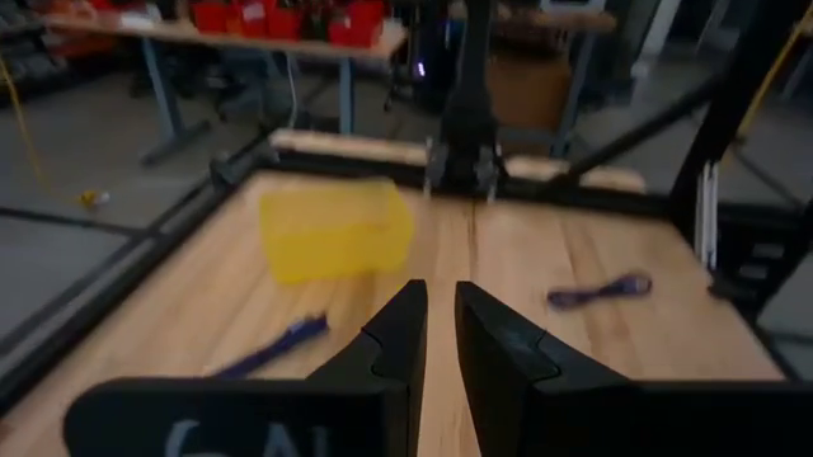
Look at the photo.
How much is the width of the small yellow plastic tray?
Around 18.3 centimeters across.
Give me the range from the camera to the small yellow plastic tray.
Around 48.7 centimeters.
